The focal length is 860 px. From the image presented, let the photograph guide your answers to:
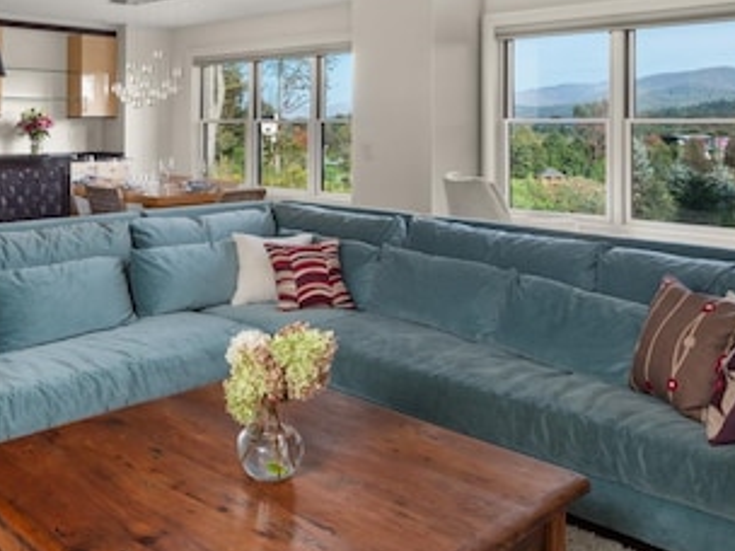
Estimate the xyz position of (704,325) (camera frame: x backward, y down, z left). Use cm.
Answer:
(-288, 16, -106)

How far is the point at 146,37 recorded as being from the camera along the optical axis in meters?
9.30

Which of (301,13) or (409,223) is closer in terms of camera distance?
(409,223)

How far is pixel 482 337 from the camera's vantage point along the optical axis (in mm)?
3603

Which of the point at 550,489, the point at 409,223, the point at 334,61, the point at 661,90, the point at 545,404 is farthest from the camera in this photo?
the point at 334,61

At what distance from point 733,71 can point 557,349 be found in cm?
336

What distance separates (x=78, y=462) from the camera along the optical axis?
7.21 feet

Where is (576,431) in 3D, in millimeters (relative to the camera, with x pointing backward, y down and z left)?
(-2800, 495, -650)

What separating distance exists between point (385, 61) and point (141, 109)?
12.8ft

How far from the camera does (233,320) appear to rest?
386 centimetres

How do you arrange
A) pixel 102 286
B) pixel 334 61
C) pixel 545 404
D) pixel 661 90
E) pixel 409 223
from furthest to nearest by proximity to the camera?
pixel 334 61, pixel 661 90, pixel 409 223, pixel 102 286, pixel 545 404

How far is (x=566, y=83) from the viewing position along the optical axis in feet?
21.5

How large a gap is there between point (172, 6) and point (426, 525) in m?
6.99

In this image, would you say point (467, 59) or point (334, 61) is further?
point (334, 61)

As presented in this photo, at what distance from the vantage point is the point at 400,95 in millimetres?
6565

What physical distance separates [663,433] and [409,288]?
58.8 inches

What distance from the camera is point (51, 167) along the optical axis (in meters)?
6.55

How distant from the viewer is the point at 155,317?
12.5ft

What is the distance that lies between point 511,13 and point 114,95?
4.74 meters

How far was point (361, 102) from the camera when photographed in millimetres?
6801

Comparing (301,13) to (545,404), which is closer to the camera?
(545,404)

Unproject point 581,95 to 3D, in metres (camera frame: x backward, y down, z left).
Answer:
(-6.50, -1.31, -1.53)

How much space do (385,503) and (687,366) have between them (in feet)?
4.10
